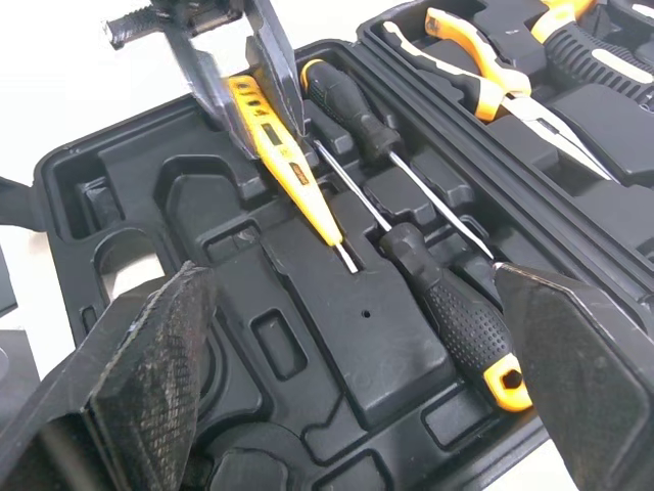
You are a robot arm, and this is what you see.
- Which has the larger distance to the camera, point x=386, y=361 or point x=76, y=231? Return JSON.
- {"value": "point x=76, y=231"}
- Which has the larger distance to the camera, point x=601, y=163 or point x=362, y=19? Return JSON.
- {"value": "point x=362, y=19"}
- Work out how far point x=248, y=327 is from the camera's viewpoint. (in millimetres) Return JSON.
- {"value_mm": 170}
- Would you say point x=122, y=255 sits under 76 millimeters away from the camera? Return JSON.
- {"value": false}
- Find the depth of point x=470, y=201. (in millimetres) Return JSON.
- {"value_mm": 189}
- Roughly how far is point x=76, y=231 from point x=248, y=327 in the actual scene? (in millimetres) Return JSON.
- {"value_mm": 97}
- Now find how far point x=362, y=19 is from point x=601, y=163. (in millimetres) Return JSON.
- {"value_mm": 206}
